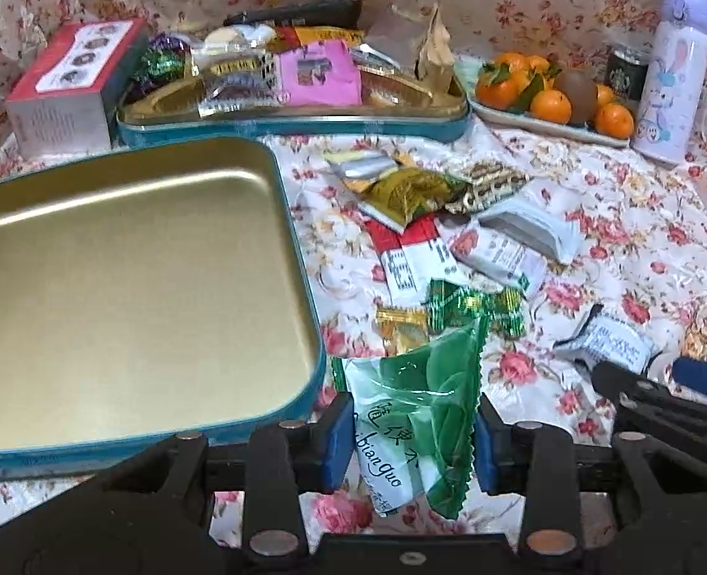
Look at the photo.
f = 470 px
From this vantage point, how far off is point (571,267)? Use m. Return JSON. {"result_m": 0.298}
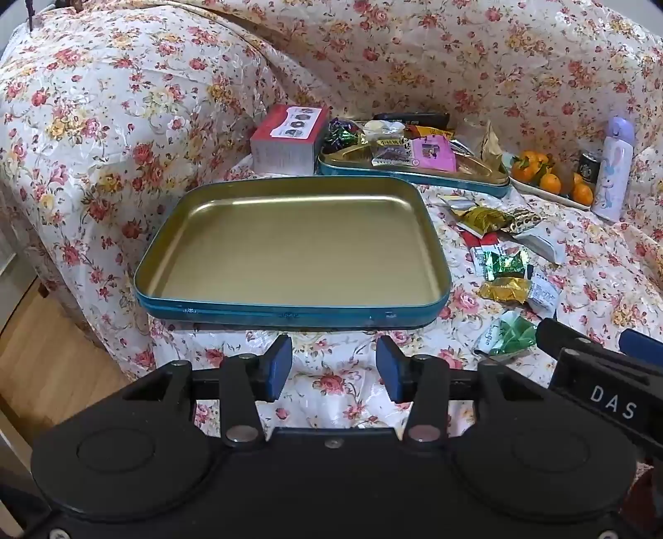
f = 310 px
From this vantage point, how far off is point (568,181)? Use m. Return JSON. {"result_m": 0.419}
